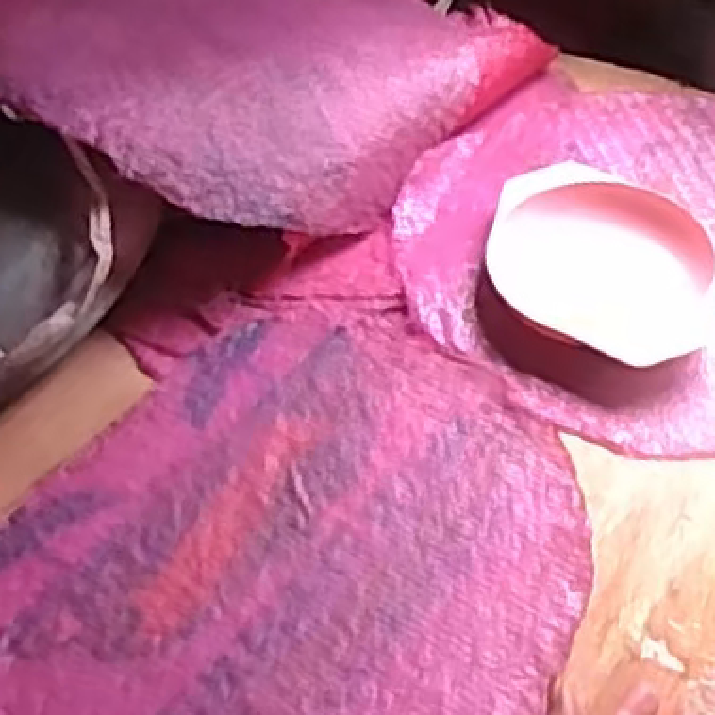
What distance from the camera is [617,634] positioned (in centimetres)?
58.9

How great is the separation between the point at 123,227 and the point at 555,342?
0.294 m

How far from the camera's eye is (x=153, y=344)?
30.38 inches

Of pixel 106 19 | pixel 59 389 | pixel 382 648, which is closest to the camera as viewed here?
pixel 382 648

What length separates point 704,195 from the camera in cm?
80.8

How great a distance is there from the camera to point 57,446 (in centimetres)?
73.2

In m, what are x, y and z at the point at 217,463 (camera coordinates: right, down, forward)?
(-0.083, 0.062, 0.692)

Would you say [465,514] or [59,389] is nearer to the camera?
[465,514]

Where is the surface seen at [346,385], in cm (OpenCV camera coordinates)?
(-0.7, 1.7, 71.9)

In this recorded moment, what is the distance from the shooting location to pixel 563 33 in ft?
3.225

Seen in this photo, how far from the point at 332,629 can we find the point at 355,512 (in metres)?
0.073

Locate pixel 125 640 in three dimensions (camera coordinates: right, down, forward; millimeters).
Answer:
(-121, 147, 618)

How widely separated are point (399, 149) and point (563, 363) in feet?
0.686

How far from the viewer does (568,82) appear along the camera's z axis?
0.904 meters

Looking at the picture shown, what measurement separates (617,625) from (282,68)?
1.460 feet

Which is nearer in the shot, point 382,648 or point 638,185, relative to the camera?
point 382,648

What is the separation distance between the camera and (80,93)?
74.3 cm

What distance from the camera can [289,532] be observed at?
2.131 ft

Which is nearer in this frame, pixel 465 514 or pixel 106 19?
pixel 465 514

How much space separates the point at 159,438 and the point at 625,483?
11.12 inches

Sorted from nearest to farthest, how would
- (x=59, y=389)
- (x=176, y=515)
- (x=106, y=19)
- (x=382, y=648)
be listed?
(x=382, y=648) → (x=176, y=515) → (x=59, y=389) → (x=106, y=19)

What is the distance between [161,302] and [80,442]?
10.7 centimetres

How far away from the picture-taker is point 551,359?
2.312 ft
